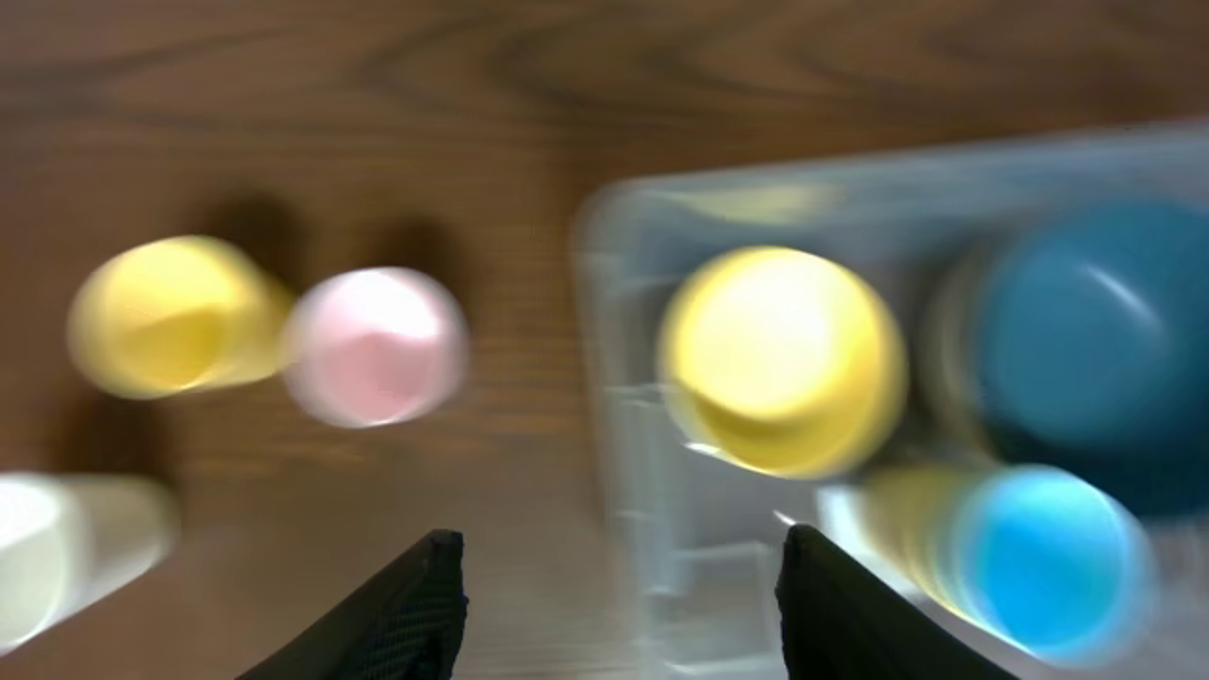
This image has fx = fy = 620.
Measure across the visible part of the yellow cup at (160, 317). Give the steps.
Real size ~ 13.9 cm
Edges: (68, 332), (287, 298)
Apparent size = sqrt((287 - 68)**2 + (332 - 298)**2) = 222 px
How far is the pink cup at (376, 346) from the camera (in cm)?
30.4
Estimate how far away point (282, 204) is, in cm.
39.1
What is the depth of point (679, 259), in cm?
39.8
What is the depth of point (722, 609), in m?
0.376
